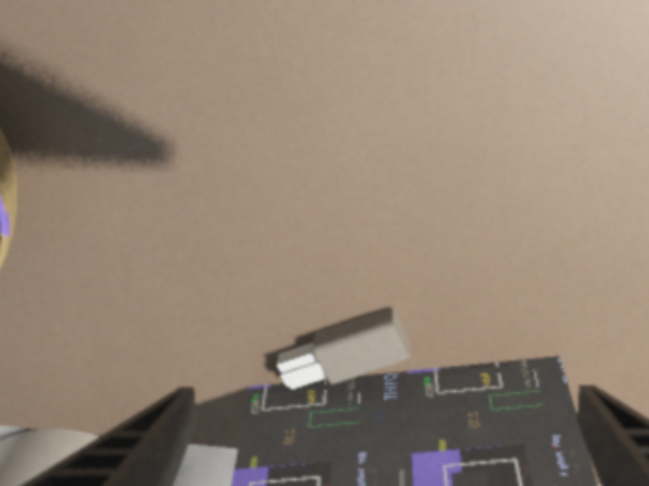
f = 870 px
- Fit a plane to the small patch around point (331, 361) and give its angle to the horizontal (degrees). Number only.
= 2
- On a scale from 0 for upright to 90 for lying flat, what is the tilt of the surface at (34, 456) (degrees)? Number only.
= 3
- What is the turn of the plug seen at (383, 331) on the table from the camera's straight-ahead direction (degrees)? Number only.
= 61
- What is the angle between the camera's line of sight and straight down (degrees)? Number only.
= 30
